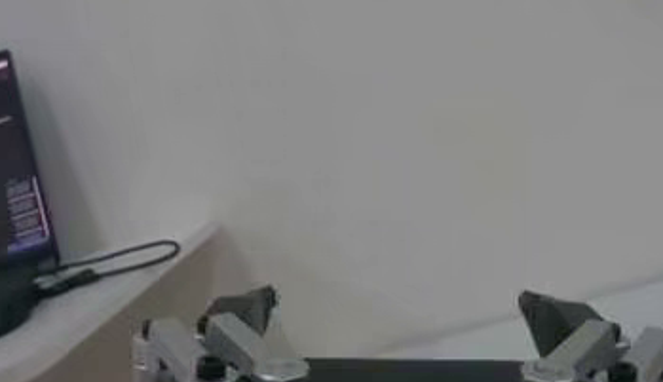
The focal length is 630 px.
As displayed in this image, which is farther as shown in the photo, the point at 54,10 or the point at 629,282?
the point at 54,10

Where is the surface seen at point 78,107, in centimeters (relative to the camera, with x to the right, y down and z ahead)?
(-30.9, -10.3, 78.5)

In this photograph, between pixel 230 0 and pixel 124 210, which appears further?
pixel 124 210

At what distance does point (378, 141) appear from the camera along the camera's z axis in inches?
28.19

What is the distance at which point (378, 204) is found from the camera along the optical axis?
730 mm

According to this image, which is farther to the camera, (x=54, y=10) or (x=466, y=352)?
(x=54, y=10)

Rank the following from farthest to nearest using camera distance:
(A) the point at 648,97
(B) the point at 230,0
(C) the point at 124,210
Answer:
(C) the point at 124,210 → (B) the point at 230,0 → (A) the point at 648,97

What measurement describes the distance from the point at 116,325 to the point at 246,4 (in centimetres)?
43.7

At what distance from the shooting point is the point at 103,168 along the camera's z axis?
2.600 ft

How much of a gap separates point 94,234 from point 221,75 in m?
0.264

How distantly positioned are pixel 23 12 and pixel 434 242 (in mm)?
570

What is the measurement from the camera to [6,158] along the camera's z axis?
0.775 m

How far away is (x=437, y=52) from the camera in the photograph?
0.684 metres

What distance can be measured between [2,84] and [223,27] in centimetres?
28.0

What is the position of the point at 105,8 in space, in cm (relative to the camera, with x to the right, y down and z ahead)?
(-26.9, -21.8, 75.4)

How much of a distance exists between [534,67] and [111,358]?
2.094 feet

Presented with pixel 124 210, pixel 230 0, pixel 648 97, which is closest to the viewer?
pixel 648 97

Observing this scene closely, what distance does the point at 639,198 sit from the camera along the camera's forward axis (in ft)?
2.208

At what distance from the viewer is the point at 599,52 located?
2.134ft

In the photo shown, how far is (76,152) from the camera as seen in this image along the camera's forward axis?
79.6 centimetres

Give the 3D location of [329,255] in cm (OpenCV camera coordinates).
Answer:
(-0.1, 7.6, 75.4)

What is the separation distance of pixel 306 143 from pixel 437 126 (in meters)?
0.153

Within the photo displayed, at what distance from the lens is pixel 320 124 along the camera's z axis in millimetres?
726
